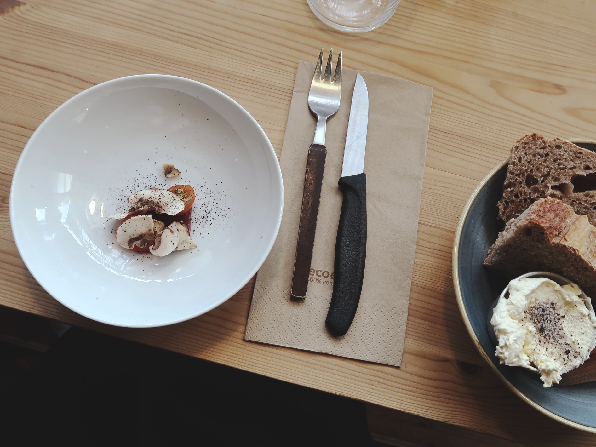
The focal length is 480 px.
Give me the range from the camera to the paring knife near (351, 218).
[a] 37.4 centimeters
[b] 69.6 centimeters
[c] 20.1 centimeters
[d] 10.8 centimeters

[a]

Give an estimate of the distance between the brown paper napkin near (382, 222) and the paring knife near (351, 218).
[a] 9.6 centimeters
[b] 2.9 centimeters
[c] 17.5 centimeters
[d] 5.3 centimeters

[b]

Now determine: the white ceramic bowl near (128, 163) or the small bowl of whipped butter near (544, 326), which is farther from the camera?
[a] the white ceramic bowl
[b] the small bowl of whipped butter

[a]

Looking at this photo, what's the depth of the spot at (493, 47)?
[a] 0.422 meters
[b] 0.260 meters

[a]

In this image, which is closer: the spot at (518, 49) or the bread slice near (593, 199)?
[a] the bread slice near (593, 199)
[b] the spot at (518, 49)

[a]

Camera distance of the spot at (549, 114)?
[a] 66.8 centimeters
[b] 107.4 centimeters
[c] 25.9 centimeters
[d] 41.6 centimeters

[d]

